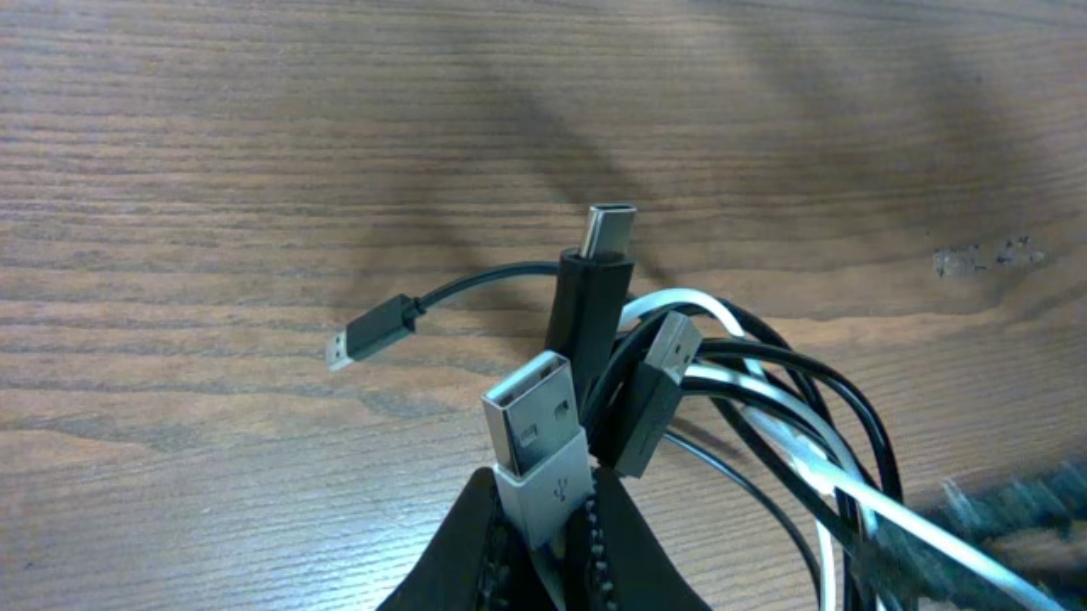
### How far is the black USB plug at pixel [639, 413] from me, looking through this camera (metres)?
0.104

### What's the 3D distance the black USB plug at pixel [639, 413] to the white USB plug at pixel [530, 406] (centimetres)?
3.6

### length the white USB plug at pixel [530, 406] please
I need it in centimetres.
2.5

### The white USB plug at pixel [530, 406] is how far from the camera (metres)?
0.074

